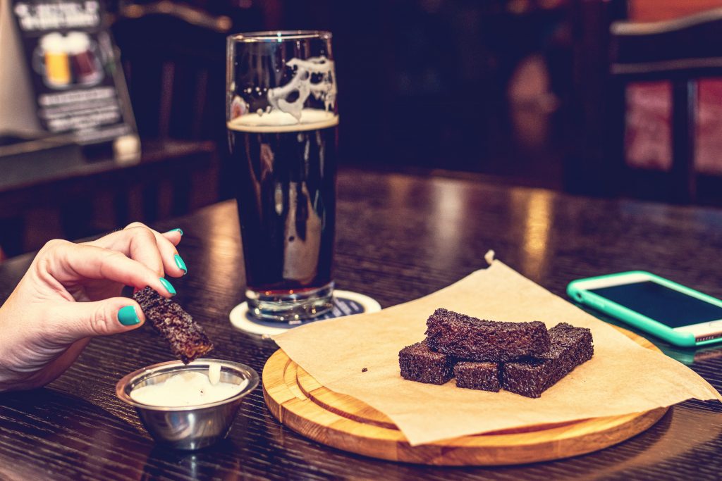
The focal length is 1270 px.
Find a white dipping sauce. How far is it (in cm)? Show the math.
Pixel: (188, 389)
Edge pixels: (130, 396), (247, 383)
Size in the image = sqrt((247 - 130)^2 + (396 - 383)^2) = 118 px
Actual size: about 6.5 cm
Distance from the camera = focal length * actual size / size in the image = 1270 * 6.5 / 118 = 70.0 cm
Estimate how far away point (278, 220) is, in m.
0.887
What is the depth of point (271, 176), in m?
0.875
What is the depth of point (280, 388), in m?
0.738
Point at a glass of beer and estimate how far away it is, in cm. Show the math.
Pixel: (284, 167)
Edge pixels: (278, 33), (291, 321)
Size in the image = sqrt((291 - 278)^2 + (321 - 33)^2) = 288 px
Actual size: about 20.0 cm
Distance from the camera = focal length * actual size / size in the image = 1270 * 20.0 / 288 = 88.2 cm
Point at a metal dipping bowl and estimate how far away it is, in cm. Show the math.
Pixel: (187, 417)
Edge pixels: (123, 401), (257, 385)
Size in the image = sqrt((257 - 123)^2 + (401 - 385)^2) = 135 px
Actual size: about 7.3 cm
Distance from the camera = focal length * actual size / size in the image = 1270 * 7.3 / 135 = 68.7 cm
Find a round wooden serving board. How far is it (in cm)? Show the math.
Pixel: (464, 450)
Edge pixels: (268, 407), (653, 424)
Size in the image = sqrt((653 - 268)^2 + (424 - 407)^2) = 385 px
Actual size: about 20.5 cm
Distance from the camera = focal length * actual size / size in the image = 1270 * 20.5 / 385 = 67.6 cm
